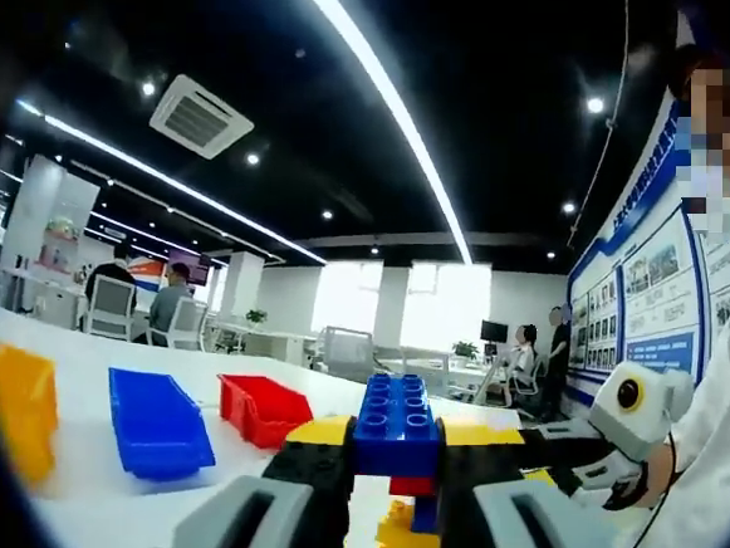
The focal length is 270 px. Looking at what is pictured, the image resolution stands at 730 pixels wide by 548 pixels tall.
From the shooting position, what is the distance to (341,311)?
17.625ft

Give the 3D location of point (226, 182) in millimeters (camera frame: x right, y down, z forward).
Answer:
(-2081, -1393, 3441)

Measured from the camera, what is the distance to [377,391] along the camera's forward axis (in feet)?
0.408

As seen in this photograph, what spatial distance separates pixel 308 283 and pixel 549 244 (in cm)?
487.7

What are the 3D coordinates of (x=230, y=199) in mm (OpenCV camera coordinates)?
(-2244, -1273, 3907)

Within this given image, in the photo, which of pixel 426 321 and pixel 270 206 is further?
pixel 426 321

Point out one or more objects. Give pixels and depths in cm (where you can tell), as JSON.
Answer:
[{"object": "ceiling", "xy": [215, 47]}, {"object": "blue block", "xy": [396, 414], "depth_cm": 10.1}, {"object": "long white table", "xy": [117, 494]}, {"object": "red block", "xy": [411, 485]}]

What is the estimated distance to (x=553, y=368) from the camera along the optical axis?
3.034 metres

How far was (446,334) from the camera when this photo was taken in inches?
176.41

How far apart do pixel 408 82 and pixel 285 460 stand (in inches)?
93.17

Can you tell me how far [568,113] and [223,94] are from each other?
3.007 metres

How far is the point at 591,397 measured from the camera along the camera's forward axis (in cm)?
201.1

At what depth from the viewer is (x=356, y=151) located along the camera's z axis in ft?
8.948

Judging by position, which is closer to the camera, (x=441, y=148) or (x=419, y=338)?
(x=441, y=148)

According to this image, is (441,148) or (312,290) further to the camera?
(312,290)

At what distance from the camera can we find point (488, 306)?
14.362 feet

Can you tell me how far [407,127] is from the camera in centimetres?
189.0

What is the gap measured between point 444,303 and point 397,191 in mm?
2335
